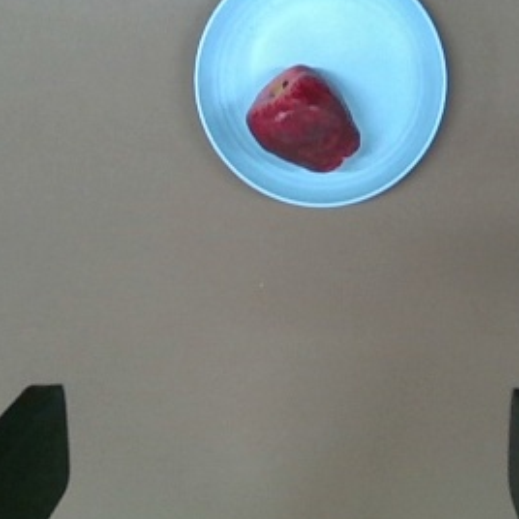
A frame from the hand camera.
Input: need width of the dark red apple
In cm, please. Round it. Say it as you would aloud.
Output: Eight centimetres
Input: Need depth of the blue plate from the camera. In cm, please. Round it. Say it as you would aloud.
Output: Sixty centimetres
